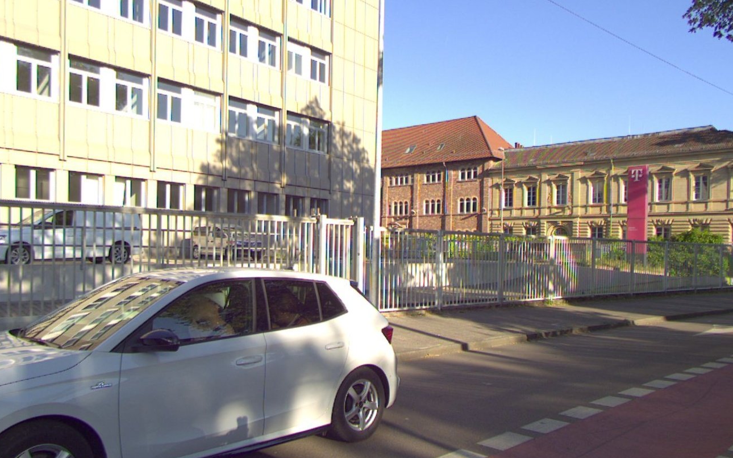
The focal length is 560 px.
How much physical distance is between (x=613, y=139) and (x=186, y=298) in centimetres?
6224

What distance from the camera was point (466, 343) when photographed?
983 cm

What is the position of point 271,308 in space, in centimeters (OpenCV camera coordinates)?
(-71, 58, 415)

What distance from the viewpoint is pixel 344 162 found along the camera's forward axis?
40820 millimetres

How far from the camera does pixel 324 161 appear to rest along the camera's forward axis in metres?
39.3

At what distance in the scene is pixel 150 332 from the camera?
4900 mm

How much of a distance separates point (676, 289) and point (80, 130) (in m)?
26.1

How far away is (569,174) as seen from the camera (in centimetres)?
5809

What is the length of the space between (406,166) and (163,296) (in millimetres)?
67281

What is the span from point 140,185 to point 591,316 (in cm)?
2281

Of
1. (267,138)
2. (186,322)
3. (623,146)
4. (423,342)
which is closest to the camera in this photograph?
(186,322)

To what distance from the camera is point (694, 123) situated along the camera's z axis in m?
56.1

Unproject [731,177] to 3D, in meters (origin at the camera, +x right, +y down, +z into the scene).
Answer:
(29.72, -3.98, 50.24)

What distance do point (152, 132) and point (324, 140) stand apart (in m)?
13.8

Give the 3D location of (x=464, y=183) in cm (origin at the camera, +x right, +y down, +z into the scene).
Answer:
(1081, -485, 6529)

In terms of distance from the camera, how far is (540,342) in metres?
10.5

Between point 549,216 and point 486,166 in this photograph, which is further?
point 486,166

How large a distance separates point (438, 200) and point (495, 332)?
57083 mm

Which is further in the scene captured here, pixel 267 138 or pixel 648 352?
pixel 267 138

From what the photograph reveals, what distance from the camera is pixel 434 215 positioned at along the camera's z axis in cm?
6738

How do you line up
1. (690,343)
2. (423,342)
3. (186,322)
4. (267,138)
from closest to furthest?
(186,322) < (423,342) < (690,343) < (267,138)

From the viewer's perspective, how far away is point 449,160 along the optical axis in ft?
218

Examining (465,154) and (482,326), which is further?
(465,154)
